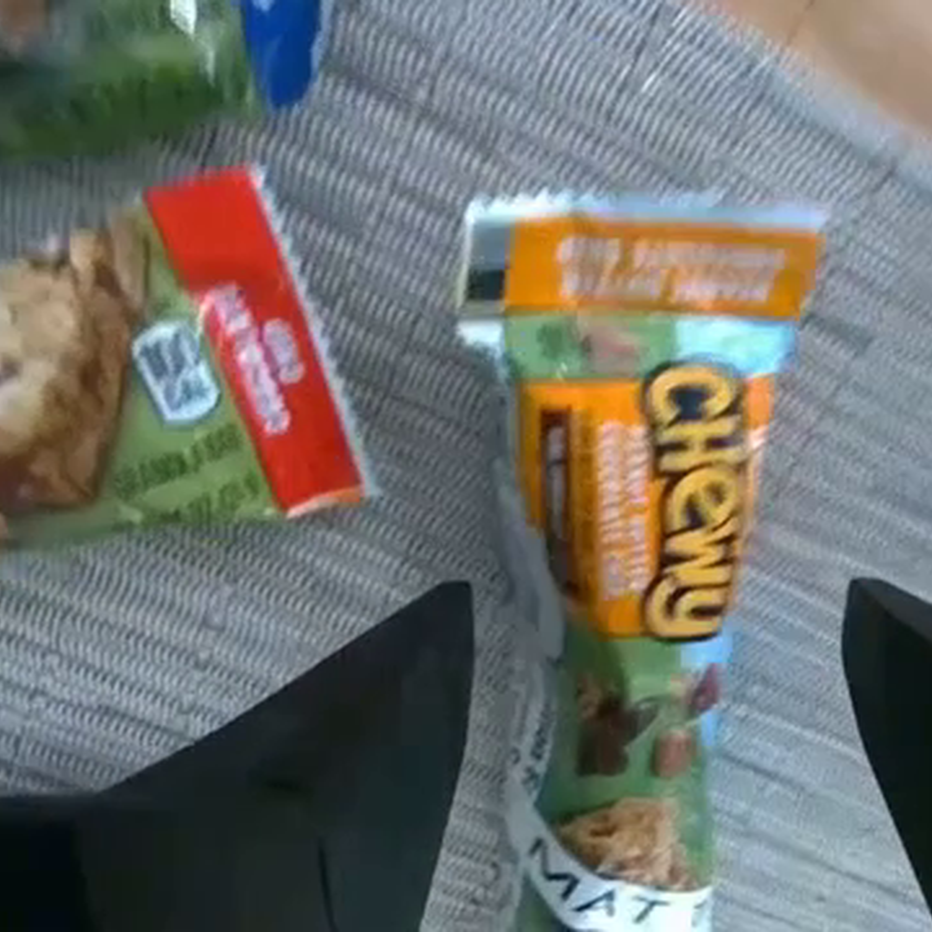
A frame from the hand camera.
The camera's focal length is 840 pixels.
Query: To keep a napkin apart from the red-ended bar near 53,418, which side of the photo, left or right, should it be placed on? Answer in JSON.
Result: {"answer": "right"}
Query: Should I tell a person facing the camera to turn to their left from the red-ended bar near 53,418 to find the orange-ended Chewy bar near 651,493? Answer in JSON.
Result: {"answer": "yes"}
